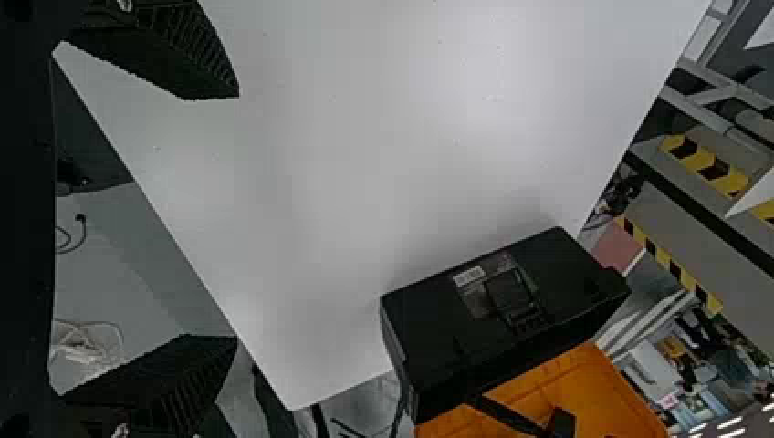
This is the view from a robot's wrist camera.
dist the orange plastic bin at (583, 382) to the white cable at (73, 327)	159.0 cm
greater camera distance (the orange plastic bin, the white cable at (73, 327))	The white cable
